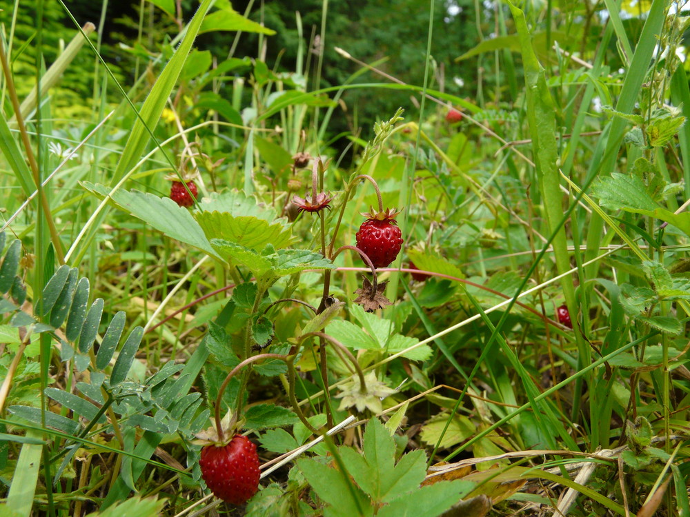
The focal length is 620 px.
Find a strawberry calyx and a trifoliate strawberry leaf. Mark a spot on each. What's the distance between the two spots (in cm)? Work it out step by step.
Strawberry calyx: pixel (382, 215), depth ~ 17.0 cm
Trifoliate strawberry leaf: pixel (156, 214), depth ~ 17.6 cm
Offset across the image ~ 6.4 cm
Depth offset = 17.6 - 17.0 = 0.6 cm
Straight-line distance = sqrt(offset across the image**2 + depth offset**2) = sqrt(6.4**2 + 0.6**2) = 6.4 cm
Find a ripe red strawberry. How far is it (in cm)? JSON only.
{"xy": [231, 469], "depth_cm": 14.1}
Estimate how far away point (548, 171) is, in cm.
20.0
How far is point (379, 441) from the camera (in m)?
0.145
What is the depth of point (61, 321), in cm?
14.2
